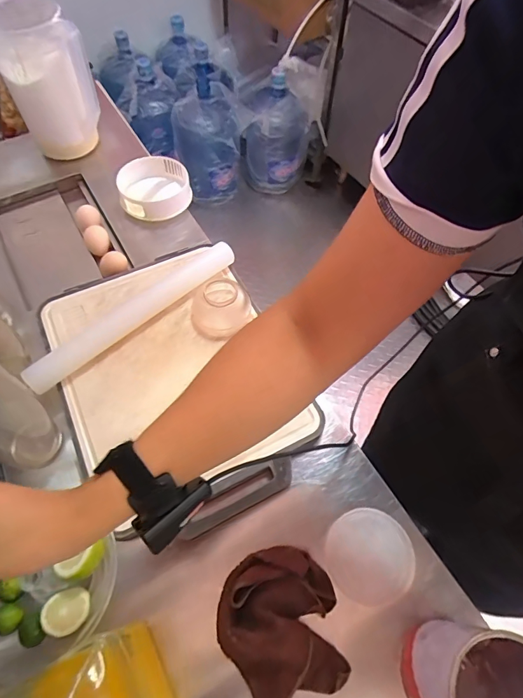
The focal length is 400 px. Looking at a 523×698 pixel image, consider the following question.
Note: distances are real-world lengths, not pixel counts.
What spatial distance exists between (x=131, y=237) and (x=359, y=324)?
0.568 meters

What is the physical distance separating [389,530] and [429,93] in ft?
1.493

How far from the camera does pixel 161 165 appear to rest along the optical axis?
0.774m

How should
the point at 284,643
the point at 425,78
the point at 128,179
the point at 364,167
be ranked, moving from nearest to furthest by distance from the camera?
the point at 425,78 → the point at 284,643 → the point at 128,179 → the point at 364,167

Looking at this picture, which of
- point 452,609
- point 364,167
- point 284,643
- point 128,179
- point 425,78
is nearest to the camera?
point 425,78

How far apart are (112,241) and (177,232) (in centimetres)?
11.9

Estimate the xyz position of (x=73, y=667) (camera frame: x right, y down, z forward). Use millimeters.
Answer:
(-140, 236, 301)

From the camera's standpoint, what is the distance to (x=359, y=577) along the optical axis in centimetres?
47.0

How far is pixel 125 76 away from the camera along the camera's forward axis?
179.0cm

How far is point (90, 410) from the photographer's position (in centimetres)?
54.2

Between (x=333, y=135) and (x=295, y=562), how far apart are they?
1.771 meters

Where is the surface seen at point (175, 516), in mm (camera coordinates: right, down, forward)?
(-74, 144, 347)

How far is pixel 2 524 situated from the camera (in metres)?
0.275

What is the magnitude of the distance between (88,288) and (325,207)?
1.514 m

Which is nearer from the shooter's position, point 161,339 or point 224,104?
point 161,339

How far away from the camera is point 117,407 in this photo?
1.771 feet

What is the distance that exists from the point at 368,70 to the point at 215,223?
0.864 m

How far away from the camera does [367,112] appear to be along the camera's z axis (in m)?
1.711

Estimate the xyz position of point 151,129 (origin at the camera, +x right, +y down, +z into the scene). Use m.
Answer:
(-0.465, -0.929, 1.715)

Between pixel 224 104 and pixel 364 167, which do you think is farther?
pixel 364 167

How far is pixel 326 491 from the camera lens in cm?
51.1

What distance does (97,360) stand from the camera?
574 mm
